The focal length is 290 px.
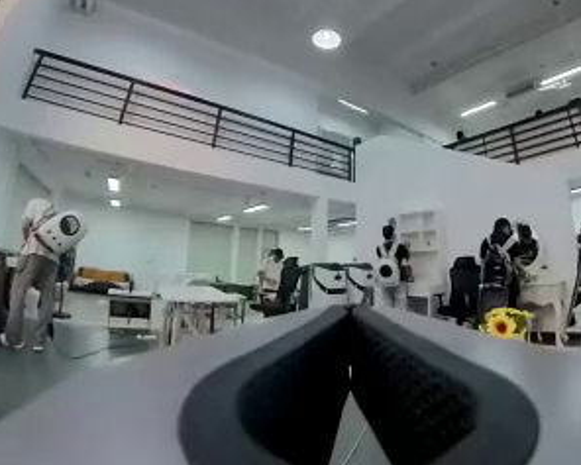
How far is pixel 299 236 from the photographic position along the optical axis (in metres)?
6.60

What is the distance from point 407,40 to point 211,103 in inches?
161.21

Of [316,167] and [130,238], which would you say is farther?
[130,238]

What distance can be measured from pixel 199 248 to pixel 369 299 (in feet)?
13.69

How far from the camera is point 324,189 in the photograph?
539.4 cm

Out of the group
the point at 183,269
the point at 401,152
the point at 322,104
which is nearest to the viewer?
the point at 401,152

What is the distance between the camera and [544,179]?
9.853 feet

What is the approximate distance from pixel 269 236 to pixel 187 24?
4.69 meters

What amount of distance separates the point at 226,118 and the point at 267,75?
4.579 ft

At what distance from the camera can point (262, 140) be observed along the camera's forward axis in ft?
16.59

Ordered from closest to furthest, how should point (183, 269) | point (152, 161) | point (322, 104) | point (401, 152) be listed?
point (152, 161) → point (401, 152) → point (322, 104) → point (183, 269)

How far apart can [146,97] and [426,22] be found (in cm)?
522.2

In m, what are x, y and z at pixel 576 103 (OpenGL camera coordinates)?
(4.822, 1.980, -3.307)

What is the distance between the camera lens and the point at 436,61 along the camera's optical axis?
17.419 ft

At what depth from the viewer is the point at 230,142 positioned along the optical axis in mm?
4802

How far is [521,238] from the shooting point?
3.13 metres

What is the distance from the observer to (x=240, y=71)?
498.2 centimetres

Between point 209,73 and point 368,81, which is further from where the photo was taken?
point 368,81

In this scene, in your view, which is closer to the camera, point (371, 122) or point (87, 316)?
point (87, 316)

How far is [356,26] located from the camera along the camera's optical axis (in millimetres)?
4746

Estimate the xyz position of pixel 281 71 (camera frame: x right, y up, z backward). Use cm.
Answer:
(-25.2, 310.6, -526.6)

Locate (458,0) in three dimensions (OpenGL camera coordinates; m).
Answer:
(2.913, 4.050, -3.691)

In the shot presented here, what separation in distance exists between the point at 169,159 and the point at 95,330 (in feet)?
8.75
